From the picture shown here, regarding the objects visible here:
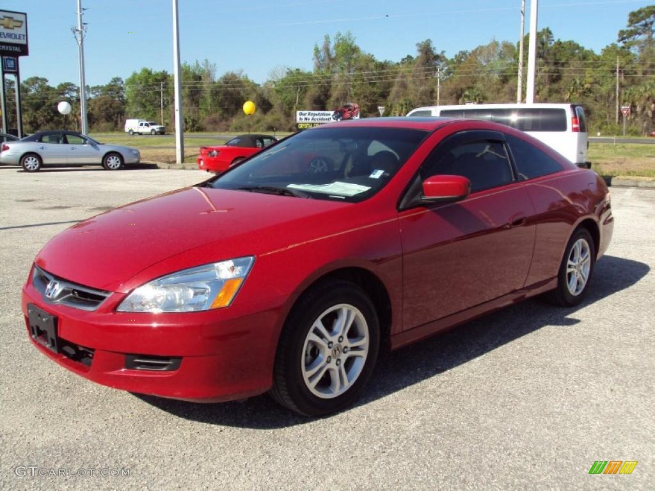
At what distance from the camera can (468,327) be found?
4648mm

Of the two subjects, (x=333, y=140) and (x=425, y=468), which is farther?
(x=333, y=140)

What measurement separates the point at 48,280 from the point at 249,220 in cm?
108

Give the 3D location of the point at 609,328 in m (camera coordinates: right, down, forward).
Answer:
(2.12, 0.63, 4.60)

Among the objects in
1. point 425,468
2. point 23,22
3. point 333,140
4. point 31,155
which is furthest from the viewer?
point 23,22

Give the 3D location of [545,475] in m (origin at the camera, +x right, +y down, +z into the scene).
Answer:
(0.95, 1.00, 2.66)

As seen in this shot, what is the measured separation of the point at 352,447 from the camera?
287cm

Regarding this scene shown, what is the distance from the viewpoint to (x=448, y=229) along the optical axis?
3.72 m

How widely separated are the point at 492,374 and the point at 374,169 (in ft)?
4.74

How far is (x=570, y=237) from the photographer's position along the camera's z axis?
4.92m

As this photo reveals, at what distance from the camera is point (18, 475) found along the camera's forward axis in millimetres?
2629

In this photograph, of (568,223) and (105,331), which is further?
(568,223)

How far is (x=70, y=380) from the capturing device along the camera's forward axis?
3.61m

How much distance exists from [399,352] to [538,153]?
2.04m

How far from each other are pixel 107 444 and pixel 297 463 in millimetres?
919

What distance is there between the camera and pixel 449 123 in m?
4.24

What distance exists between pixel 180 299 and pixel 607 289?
4.45m

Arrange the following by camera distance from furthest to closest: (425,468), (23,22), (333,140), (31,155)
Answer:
(23,22) > (31,155) > (333,140) > (425,468)

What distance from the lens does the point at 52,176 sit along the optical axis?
62.8 feet

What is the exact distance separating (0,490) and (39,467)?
198mm

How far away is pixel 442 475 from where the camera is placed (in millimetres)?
2648

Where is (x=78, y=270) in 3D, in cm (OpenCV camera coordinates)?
(-122, 12, 301)
